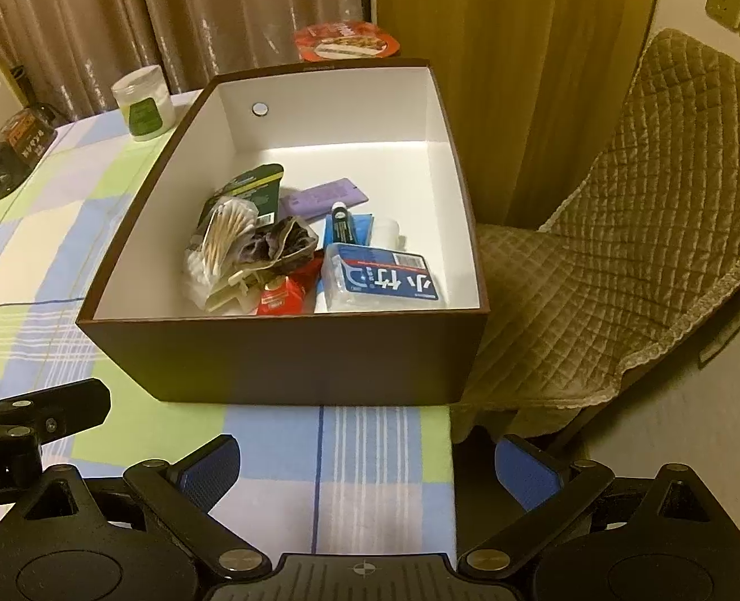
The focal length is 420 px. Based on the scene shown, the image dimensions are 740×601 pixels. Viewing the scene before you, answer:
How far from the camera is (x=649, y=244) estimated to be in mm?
546

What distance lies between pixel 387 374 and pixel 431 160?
0.935 feet

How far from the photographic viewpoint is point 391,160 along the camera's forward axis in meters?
0.47

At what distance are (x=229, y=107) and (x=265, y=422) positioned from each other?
36.6cm

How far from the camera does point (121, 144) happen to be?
1.854 ft

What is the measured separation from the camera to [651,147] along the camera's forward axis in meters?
0.54

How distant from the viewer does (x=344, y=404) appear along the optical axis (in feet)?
0.98

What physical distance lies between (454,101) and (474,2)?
20.6 cm

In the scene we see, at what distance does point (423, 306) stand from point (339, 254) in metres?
0.07

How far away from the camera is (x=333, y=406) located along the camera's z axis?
0.991 feet

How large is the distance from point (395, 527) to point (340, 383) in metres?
0.10

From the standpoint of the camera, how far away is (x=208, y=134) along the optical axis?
0.41 meters

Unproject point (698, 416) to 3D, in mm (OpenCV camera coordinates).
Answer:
(534, 172, 512)

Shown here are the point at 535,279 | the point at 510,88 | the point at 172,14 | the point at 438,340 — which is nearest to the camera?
the point at 438,340

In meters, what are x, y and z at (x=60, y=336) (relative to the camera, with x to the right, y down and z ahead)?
(-0.322, 0.030, 0.354)

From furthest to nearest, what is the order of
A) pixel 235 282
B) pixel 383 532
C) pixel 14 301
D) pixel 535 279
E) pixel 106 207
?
pixel 535 279
pixel 106 207
pixel 14 301
pixel 235 282
pixel 383 532

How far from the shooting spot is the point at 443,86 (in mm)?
697

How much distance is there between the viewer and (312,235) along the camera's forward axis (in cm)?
33.3

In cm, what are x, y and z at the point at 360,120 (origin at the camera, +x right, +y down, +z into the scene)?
(-1.0, -21.4, 47.0)

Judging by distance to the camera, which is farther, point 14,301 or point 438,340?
point 14,301

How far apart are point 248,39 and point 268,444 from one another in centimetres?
157.2

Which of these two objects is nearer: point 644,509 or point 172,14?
point 644,509

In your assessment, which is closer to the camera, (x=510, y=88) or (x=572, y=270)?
(x=510, y=88)
